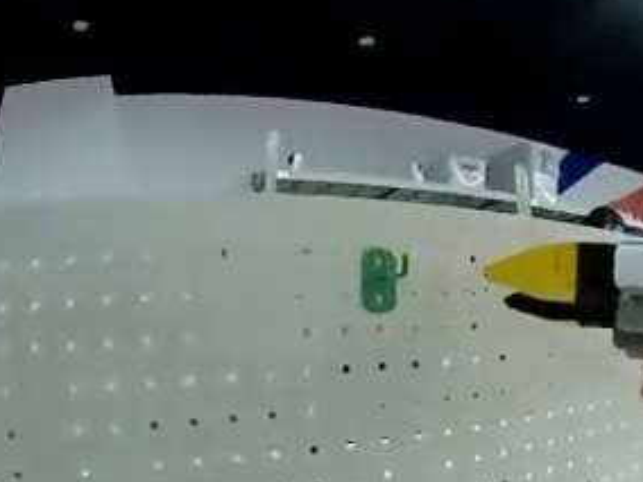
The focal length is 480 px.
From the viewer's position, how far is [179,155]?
2819mm

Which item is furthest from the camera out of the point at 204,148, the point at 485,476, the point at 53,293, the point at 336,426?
the point at 204,148

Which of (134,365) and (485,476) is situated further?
(485,476)

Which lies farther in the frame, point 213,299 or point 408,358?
point 408,358

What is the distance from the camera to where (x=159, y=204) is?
29.5cm

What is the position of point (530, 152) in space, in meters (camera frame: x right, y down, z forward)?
(1.286, -0.612, 2.828)

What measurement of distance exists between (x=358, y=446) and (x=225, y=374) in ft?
0.336

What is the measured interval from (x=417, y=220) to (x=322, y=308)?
0.095m

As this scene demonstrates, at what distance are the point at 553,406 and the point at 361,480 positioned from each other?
0.590ft

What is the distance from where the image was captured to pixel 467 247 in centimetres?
34.9

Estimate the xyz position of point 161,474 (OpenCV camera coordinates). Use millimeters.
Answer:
(-107, 135, 263)

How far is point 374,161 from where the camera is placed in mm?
3149

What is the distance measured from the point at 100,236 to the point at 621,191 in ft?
15.104

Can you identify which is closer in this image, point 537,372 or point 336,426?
point 336,426

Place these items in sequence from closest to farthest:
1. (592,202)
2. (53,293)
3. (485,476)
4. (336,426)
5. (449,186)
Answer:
(53,293) < (336,426) < (485,476) < (449,186) < (592,202)

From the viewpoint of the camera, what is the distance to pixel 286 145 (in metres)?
3.011

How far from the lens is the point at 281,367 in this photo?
0.975 ft

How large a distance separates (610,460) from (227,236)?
0.393 m

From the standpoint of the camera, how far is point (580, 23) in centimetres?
231.0

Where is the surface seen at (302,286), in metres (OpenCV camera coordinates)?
(-0.012, 0.029, 0.310)

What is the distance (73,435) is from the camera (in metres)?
0.254

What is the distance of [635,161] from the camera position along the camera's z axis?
3636 mm

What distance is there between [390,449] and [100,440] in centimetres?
19.7
